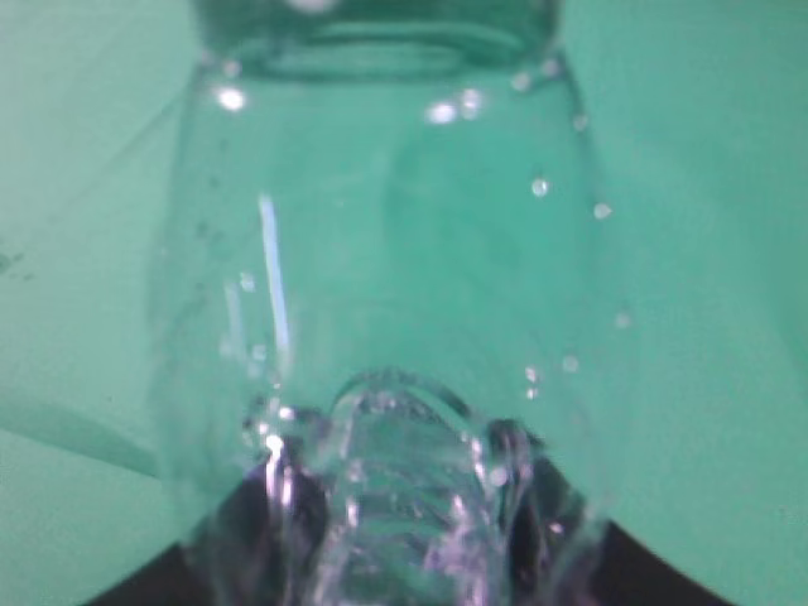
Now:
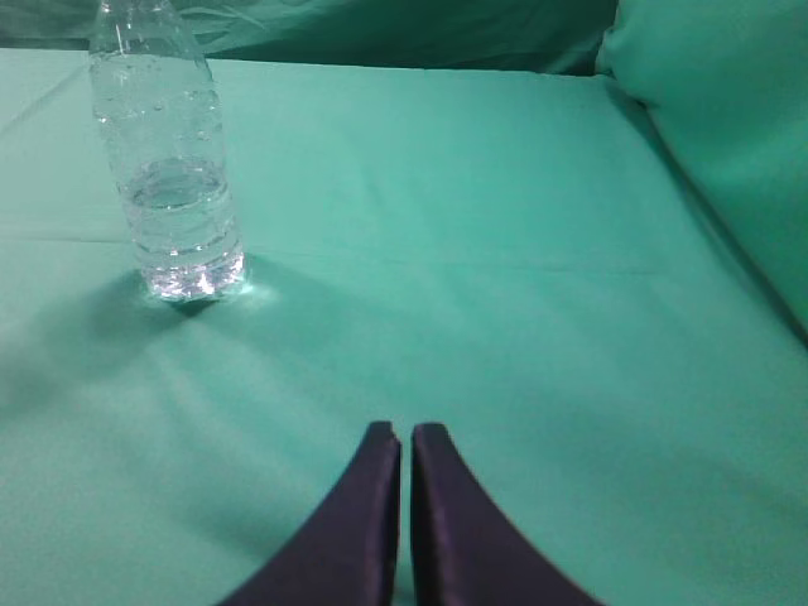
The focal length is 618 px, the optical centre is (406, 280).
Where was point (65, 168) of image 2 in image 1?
[200, 267]
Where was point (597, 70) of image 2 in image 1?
out of view
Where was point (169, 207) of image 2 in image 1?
out of view
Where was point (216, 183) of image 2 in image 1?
out of view
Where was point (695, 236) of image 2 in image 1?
out of view
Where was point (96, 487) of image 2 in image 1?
out of view
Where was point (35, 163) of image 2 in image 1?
[161, 253]
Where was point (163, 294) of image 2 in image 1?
out of view
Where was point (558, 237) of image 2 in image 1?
out of view
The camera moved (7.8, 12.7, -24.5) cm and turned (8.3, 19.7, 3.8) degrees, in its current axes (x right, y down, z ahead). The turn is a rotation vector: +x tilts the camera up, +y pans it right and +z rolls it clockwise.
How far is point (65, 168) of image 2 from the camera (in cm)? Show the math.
Same point in image 1: (200, 267)
Lens distortion: small
Corrected for the turn = (200, 267) rotated by (-8.3, -19.7, -3.8) degrees = (-81, 389)
Shift in y = 389 - 168 = 221 px
Pixels from centre = 389 - 280 = 109 px
Depth = (focal length · move down - pixels from centre · move ahead) / shift = (618 · 12.7 - 109 · (-24.5)) / 221 = (7848.6 - (-2670.5)) / 221 = 10519.1 / 221 = 47.6 cm
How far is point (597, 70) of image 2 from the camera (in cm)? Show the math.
Same point in image 1: out of view, so can't triangulate
Depth by eye ≈ 67.3 cm
